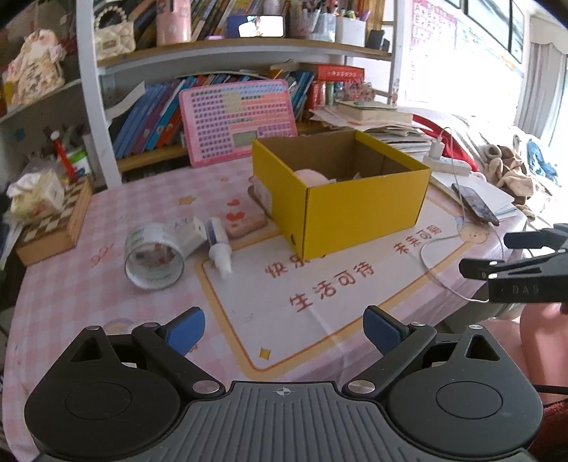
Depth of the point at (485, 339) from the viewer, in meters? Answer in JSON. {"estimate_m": 0.069}
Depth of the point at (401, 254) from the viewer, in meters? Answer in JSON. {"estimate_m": 0.389}
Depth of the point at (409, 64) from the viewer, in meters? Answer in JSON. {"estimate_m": 1.066}
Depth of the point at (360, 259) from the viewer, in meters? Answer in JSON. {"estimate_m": 0.380}
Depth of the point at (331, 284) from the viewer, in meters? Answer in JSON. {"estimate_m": 0.344}
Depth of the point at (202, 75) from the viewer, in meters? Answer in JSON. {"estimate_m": 0.594}
